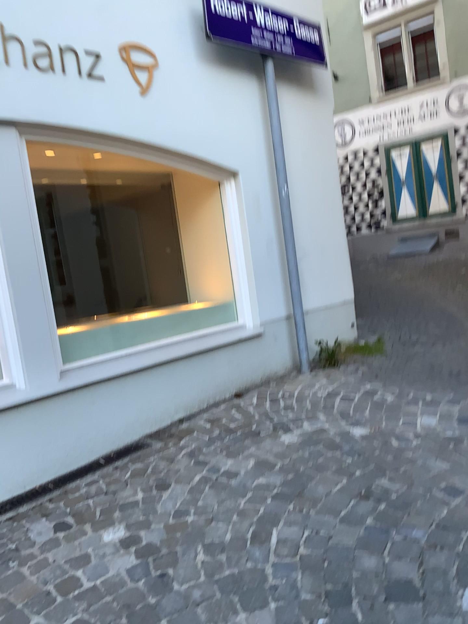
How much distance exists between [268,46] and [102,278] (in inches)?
83.1

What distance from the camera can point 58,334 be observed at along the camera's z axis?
288 centimetres

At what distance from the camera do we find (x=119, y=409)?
3.01 metres

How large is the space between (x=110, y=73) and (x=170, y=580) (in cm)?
265

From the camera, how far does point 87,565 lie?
1.94 m

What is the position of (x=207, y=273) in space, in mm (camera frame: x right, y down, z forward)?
(-199, -249, 4016)

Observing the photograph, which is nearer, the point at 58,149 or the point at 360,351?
the point at 58,149

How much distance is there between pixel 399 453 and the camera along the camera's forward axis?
243 cm

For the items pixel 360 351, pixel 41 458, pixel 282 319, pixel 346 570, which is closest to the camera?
pixel 346 570

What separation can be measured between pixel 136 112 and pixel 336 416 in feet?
7.06

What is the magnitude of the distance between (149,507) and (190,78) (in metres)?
2.67

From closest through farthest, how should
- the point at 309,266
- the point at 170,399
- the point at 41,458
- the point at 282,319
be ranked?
the point at 41,458, the point at 170,399, the point at 282,319, the point at 309,266

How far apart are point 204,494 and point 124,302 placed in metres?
1.42

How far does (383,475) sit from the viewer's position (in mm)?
2254

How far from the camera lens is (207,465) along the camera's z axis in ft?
8.41

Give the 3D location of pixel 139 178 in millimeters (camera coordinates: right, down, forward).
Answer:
(-722, -978, 3992)

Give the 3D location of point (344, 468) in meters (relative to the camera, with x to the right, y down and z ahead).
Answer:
(0.50, 0.74, 2.36)

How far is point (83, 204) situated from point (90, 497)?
2167mm

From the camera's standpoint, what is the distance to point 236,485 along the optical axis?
7.69 feet

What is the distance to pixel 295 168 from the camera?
412 centimetres

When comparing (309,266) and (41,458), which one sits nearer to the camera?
(41,458)

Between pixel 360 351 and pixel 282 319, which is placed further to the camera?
pixel 282 319

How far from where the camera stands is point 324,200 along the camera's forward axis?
4402 millimetres
